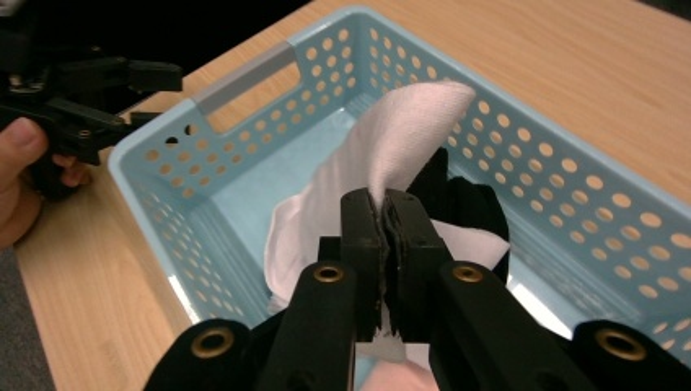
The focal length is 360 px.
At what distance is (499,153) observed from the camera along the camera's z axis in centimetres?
23.4

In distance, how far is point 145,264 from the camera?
0.273 m

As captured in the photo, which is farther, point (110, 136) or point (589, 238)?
point (110, 136)

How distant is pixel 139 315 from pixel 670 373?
0.288 meters

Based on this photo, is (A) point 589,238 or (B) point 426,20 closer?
(A) point 589,238

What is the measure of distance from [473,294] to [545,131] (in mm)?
167

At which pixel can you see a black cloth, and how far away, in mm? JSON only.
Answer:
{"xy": [473, 202], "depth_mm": 233}

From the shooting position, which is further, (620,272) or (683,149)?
(683,149)

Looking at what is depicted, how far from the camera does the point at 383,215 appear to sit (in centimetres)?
10.0

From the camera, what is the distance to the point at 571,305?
0.221 meters

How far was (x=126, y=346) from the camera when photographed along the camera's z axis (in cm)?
24.4

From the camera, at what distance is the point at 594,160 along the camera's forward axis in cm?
18.2

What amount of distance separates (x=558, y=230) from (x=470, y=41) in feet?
0.710

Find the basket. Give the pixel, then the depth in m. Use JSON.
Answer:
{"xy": [245, 77], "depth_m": 0.245}

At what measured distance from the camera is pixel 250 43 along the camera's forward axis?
0.395 meters

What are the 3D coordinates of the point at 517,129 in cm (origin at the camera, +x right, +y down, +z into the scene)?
(10.3, -3.9, 21.0)

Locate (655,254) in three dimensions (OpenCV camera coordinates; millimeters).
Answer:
(163, 31, 184)

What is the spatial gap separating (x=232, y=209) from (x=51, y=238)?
15.8 centimetres

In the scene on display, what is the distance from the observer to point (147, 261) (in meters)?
0.274

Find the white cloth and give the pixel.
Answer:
(395, 136)
